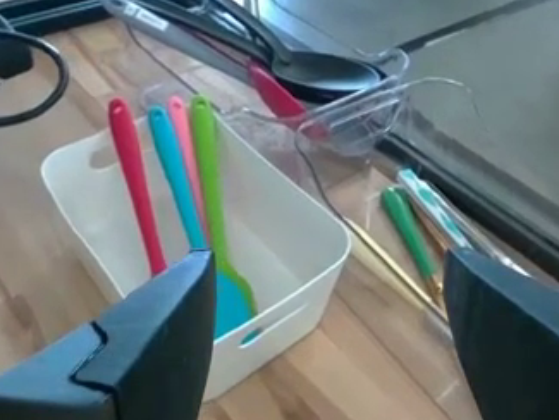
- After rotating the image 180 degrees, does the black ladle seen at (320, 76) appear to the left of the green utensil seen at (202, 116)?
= yes
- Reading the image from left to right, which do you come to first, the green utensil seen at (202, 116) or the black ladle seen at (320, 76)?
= the green utensil
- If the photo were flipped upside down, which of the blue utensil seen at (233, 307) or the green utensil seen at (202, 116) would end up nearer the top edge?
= the blue utensil
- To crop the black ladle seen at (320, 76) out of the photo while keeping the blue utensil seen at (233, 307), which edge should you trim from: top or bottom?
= top
